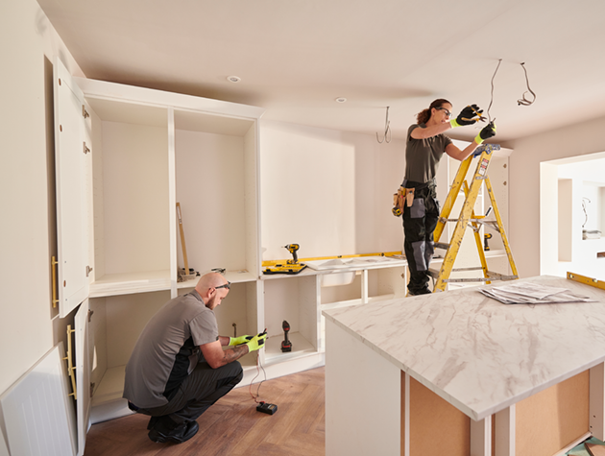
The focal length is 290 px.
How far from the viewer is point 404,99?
2.42 metres

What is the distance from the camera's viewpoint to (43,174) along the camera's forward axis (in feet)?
4.46

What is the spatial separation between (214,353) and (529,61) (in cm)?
274

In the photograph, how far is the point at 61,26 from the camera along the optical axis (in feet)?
4.90

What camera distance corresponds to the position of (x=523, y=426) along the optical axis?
43.8 inches

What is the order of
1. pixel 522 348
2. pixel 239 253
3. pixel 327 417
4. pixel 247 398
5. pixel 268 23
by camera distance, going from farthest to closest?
pixel 239 253
pixel 247 398
pixel 268 23
pixel 327 417
pixel 522 348

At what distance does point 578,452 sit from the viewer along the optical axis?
1649 millimetres

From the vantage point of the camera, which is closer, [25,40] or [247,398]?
[25,40]

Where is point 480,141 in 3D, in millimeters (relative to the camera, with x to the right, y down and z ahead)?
(1268, -615, 2062)

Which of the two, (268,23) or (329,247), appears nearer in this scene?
(268,23)

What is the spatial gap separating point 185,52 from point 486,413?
2125 mm

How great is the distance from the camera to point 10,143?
109 cm

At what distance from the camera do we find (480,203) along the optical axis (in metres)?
3.48

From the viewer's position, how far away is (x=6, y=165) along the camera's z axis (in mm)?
1065

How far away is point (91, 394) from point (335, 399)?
1.89 meters

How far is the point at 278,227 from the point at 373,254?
1.22m

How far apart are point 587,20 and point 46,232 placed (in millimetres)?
2884

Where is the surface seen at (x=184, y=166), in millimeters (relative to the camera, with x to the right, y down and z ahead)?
(-1065, -557, 2623)

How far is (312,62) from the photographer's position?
1.86m

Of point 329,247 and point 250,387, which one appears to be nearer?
point 250,387

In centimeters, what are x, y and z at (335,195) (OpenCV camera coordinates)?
(38, -37, 329)

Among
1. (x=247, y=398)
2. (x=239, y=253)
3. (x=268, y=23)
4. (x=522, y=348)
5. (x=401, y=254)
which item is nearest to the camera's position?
(x=522, y=348)

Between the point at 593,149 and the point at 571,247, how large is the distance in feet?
5.19
